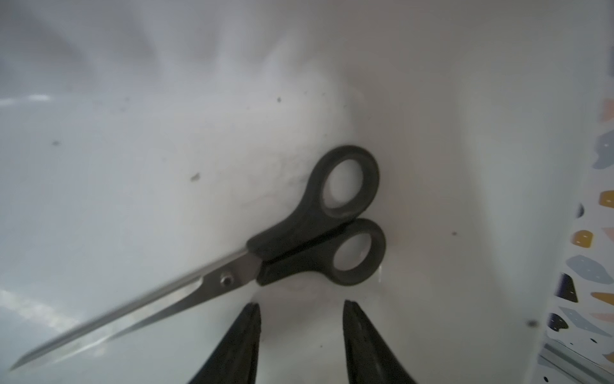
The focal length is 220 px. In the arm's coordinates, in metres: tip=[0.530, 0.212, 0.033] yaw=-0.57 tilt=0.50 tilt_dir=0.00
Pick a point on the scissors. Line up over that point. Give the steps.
Scissors: at (297, 247)
Going straight down, the gripper lands at: (294, 297)
Offset right in the picture ~ -0.001 m
Offset up in the picture ~ 0.027 m
Picture right, in the arm's axes = (cos(yaw), sin(yaw)) = (cos(-0.57), sin(-0.57)) = (0.842, -0.540)
Picture up, in the arm's axes = (-sin(yaw), cos(yaw)) = (0.540, 0.842)
Move = offset right * picture right + offset up * picture up = -0.001 * (0.842, -0.540) + 0.027 * (0.540, 0.842) = (0.014, 0.023) m
Target = tip + move = (0.530, 0.212) + (0.014, 0.023) = (0.544, 0.235) m
Distance to move = sqrt(0.014**2 + 0.023**2) = 0.027 m
Lined up to begin with (within 0.02 m)? 0.027 >= 0.02, so no
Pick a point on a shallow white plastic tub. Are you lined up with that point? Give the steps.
Shallow white plastic tub: at (150, 93)
Going straight down, the gripper lands at: (294, 297)
Offset right in the picture ~ -0.048 m
Offset up in the picture ~ 0.082 m
Picture right, in the arm's axes = (cos(yaw), sin(yaw)) = (cos(-0.57), sin(-0.57)) = (0.842, -0.540)
Picture up, in the arm's axes = (-sin(yaw), cos(yaw)) = (0.540, 0.842)
Move = offset right * picture right + offset up * picture up = -0.048 * (0.842, -0.540) + 0.082 * (0.540, 0.842) = (0.004, 0.095) m
Target = tip + move = (0.530, 0.212) + (0.004, 0.095) = (0.534, 0.307) m
Distance to move = sqrt(0.004**2 + 0.095**2) = 0.095 m
Lined up (within 0.02 m)? 0.095 >= 0.02, so no
